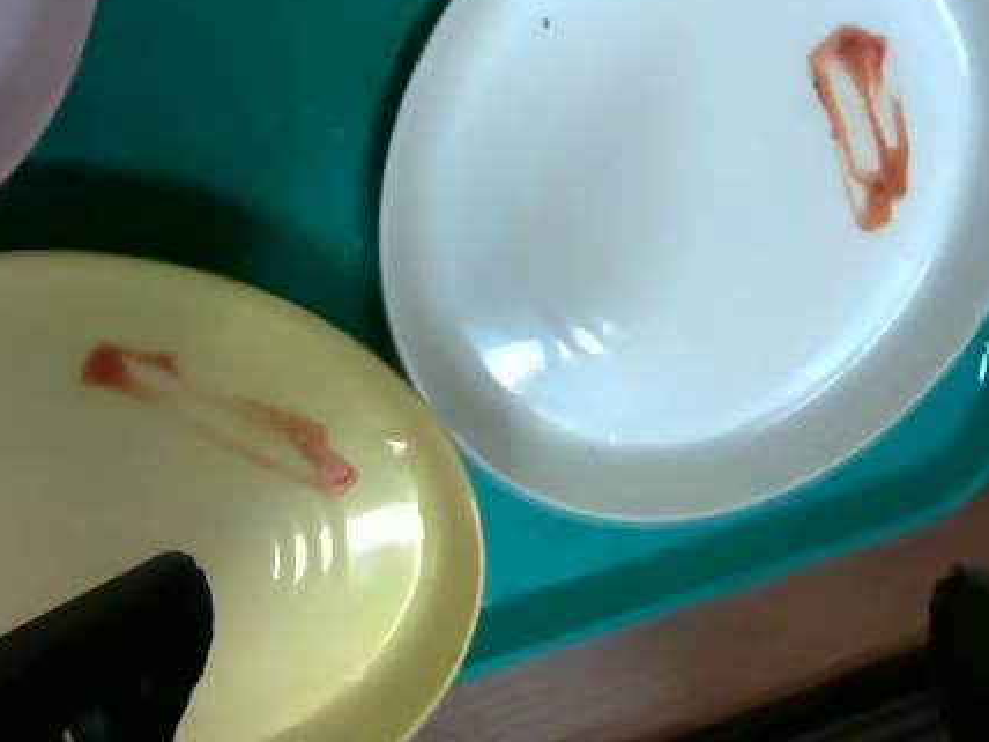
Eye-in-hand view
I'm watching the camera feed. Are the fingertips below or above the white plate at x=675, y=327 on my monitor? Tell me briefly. In the picture, the fingertips are below the white plate at x=675, y=327.
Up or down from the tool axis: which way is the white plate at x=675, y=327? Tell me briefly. It's down.
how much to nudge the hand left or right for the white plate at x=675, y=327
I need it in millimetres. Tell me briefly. For the white plate at x=675, y=327: 33 mm to the right.
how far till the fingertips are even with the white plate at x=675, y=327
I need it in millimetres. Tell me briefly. The white plate at x=675, y=327 is 132 mm ahead.
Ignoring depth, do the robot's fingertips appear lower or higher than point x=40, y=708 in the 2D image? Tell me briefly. In the 2D image, the robot's fingertips appear higher than point x=40, y=708.
